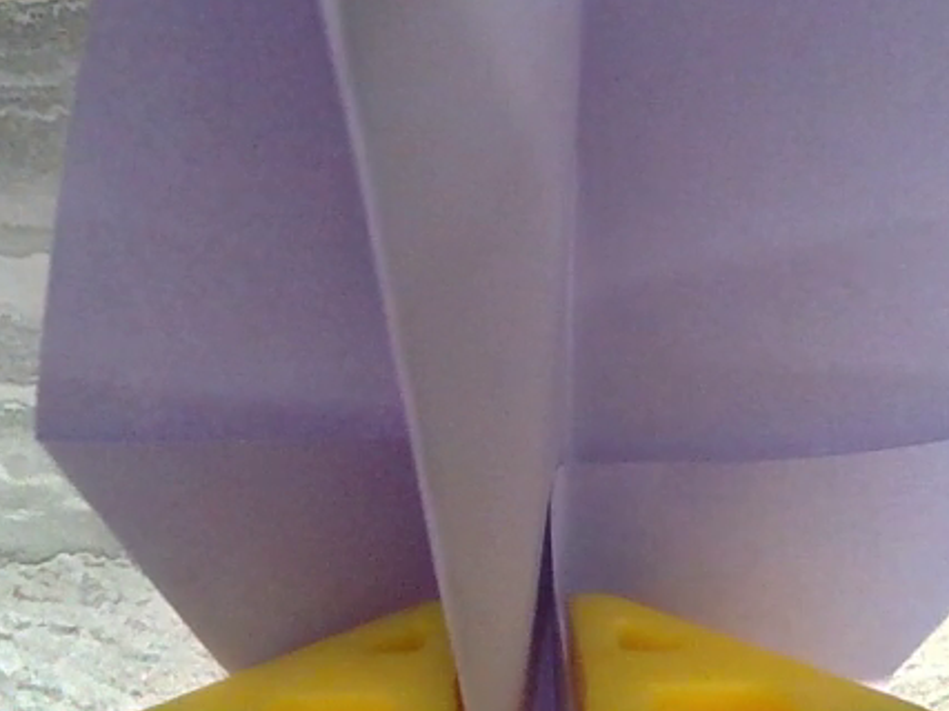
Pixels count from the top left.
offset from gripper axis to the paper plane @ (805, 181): 3.2 cm to the right, 4.4 cm up
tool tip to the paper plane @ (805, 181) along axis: 2.4 cm
